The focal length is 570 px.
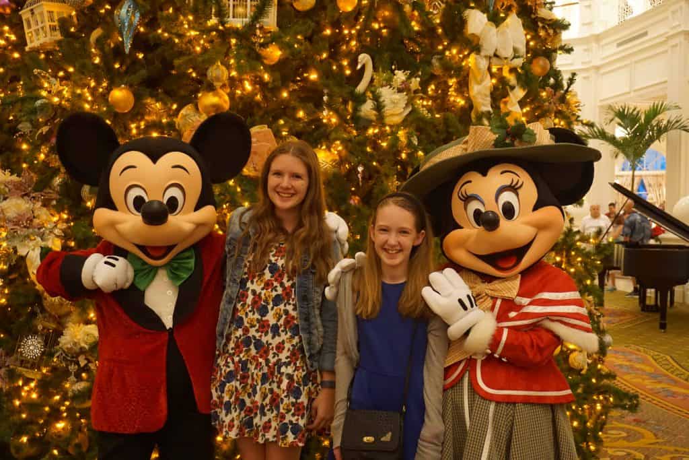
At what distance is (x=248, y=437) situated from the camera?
2078 millimetres

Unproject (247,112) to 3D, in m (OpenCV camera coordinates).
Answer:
(-0.60, -0.73, 3.55)

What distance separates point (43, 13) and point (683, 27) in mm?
9874

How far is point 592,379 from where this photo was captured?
3.19 metres

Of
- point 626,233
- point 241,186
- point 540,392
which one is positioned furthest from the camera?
point 626,233

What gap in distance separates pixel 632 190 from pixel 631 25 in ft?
12.5

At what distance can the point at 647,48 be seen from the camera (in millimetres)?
10859

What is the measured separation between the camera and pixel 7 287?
10.5ft

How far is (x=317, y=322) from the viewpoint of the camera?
2090mm

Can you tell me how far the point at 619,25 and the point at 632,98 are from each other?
5.68ft

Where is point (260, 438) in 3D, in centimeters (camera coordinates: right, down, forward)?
(-30, 74, 203)

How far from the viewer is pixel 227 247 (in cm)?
217

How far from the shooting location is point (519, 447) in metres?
1.85

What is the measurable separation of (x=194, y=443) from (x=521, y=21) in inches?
120

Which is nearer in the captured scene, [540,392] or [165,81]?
[540,392]

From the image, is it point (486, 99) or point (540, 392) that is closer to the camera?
point (540, 392)

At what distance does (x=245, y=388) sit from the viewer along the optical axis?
205 cm

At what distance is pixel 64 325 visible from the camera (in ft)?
10.0

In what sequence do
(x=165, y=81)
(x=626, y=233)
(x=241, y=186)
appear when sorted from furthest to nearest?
(x=626, y=233) > (x=165, y=81) > (x=241, y=186)

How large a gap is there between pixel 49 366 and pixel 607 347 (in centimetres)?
312

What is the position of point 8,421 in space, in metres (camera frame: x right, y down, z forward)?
(-1.81, 1.03, 3.09)

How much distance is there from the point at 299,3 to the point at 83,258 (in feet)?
5.84

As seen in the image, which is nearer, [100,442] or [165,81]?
[100,442]
